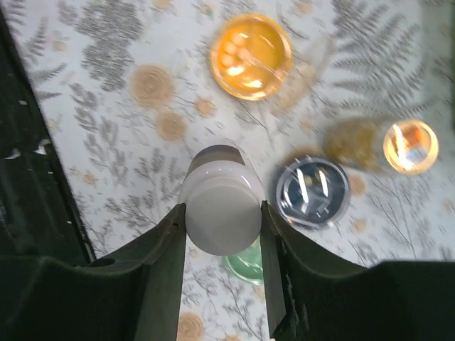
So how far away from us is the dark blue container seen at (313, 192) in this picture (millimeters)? 272 mm
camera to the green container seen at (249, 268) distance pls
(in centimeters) 28.2 cm
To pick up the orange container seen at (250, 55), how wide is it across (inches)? 2.8 in
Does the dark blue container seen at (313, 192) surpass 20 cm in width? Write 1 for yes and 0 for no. 0
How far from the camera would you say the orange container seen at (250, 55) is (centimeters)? 25.9 cm
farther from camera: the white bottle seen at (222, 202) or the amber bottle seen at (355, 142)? The amber bottle
